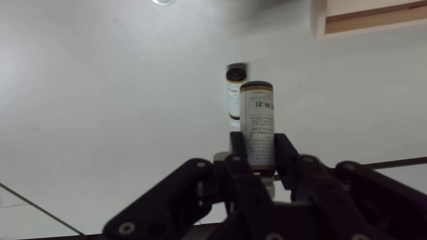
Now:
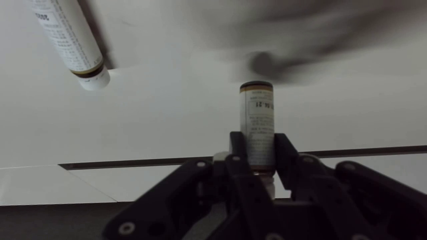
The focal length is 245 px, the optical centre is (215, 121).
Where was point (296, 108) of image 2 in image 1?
[355, 132]
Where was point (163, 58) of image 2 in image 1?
[277, 106]
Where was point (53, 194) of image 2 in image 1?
hidden
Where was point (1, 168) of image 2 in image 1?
[129, 194]
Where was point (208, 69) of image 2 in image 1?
[302, 111]
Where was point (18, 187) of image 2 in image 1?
hidden
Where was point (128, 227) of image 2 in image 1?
on the gripper
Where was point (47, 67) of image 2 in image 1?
[207, 116]
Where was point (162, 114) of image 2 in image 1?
hidden
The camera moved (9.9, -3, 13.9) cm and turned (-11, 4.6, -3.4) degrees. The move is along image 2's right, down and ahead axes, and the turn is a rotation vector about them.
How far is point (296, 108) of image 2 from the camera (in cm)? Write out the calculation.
Same point in image 1: (355, 132)
Lens distortion: small
Corrected for the turn = (355, 132) rotated by (11, -4.6, 3.4) degrees = (331, 93)
Parallax in x = 331 − 296 = 35 px
Pixels from centre = 331 − 215 = 116 px
Depth = (focal length × move right − pixels from centre × move ahead) / parallax = (245 × 9.9 − 116 × 13.9) / 35 = (2425.5 − 1612.4) / 35 = 813.1 / 35 = 23.2 cm
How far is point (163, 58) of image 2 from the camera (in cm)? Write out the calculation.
Same point in image 1: (277, 106)
Lens distortion: small
Corrected for the turn = (277, 106) rotated by (11, -4.6, 3.4) degrees = (260, 62)
Parallax in x = 260 − 163 = 97 px
Pixels from centre = 260 − 215 = 45 px
Depth = (focal length × move right − pixels from centre × move ahead) / parallax = (245 × 9.9 − 45 × 13.9) / 97 = (2425.5 − 625.5) / 97 = 1800 / 97 = 18.6 cm
